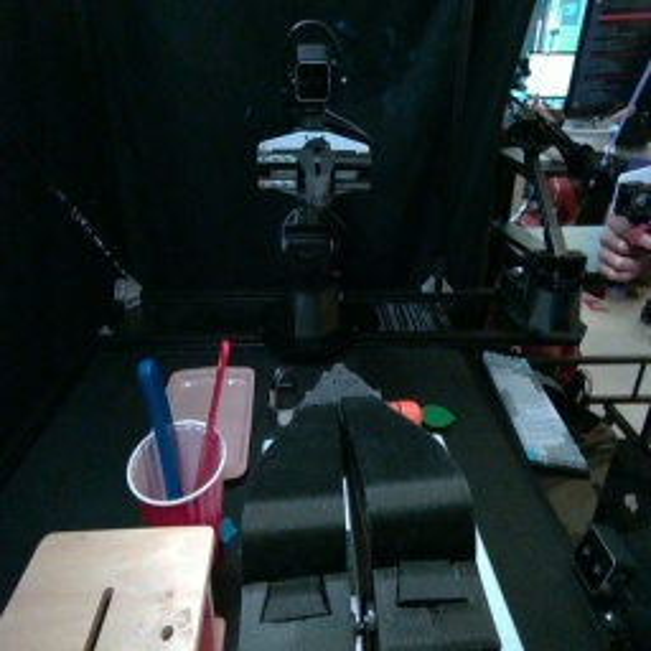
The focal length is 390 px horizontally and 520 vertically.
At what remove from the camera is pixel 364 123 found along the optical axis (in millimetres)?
925

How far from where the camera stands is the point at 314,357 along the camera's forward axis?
2.521 ft

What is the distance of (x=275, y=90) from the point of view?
912 millimetres
